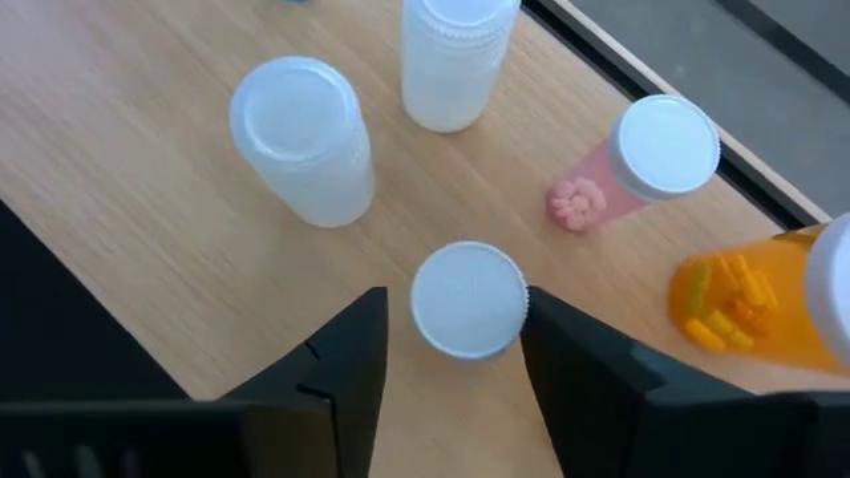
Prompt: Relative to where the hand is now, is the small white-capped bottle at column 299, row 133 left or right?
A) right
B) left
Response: B) left

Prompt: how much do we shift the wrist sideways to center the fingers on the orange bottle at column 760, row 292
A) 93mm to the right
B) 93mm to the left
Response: A) 93mm to the right

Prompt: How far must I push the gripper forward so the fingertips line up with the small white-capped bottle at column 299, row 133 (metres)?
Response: 0.020m

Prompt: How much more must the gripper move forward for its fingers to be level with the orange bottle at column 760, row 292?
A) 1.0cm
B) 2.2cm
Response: B) 2.2cm

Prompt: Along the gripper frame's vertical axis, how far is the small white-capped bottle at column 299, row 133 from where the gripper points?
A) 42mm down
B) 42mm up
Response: B) 42mm up

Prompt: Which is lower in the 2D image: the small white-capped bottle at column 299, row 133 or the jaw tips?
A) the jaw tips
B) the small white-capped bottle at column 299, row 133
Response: A) the jaw tips

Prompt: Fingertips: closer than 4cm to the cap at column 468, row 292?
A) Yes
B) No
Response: A) Yes

